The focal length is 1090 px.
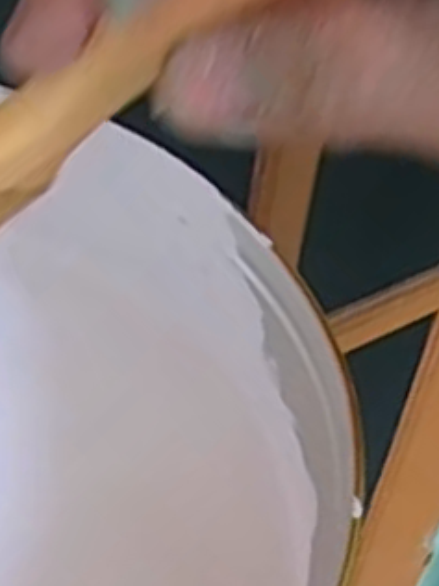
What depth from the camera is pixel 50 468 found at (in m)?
0.290

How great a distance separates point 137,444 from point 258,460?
1.35 inches

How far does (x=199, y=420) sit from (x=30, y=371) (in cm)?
4.9

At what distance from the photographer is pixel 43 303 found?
31.6cm

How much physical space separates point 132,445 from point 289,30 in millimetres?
150

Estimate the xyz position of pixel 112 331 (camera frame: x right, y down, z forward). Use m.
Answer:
(-0.031, 0.011, 0.312)

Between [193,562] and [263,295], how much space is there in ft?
0.242

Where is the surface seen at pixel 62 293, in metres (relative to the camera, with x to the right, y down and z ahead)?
(-0.046, 0.000, 0.318)

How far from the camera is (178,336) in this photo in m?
0.319

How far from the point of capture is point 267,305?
0.946 feet

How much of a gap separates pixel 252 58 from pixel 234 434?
149 mm

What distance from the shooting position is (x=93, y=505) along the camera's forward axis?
0.947 feet

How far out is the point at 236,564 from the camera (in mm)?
290

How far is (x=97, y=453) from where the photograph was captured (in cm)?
29.4

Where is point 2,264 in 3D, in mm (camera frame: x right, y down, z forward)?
(-64, -8, 323)

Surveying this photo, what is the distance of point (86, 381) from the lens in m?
0.302

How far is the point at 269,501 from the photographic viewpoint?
297 millimetres
